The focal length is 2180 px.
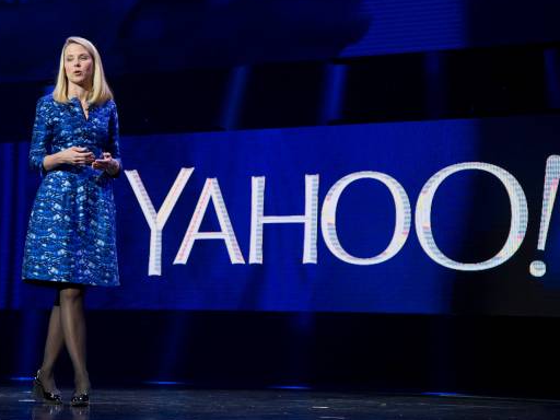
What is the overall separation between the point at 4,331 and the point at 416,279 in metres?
2.84

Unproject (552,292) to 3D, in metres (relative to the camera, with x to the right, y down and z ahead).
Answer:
(1.11, 0.34, 8.87)

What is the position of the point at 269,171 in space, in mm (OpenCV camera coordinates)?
(-47, -177, 9929)

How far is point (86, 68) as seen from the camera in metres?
7.06

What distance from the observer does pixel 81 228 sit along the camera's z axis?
22.6 ft

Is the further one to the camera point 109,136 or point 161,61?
point 161,61

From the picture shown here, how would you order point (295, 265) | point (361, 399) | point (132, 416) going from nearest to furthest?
1. point (132, 416)
2. point (361, 399)
3. point (295, 265)

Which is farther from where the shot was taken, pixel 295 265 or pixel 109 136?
pixel 295 265

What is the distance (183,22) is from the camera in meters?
10.3

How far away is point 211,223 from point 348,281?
0.86 m

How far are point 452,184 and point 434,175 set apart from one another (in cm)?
11

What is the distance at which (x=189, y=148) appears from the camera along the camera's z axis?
10.3 metres

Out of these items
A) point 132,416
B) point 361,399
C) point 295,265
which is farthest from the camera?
point 295,265

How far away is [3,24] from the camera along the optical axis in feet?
36.2

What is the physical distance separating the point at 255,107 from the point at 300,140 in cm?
64

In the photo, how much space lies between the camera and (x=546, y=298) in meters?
8.89

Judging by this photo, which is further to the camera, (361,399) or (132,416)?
(361,399)

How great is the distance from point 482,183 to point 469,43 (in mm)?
593

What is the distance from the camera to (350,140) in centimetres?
966

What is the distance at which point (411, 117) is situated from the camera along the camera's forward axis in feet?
31.8

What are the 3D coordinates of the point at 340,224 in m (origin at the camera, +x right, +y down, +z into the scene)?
(0.27, 0.07, 9.64)

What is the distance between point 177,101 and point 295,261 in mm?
1366

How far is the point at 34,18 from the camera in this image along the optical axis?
10.9m
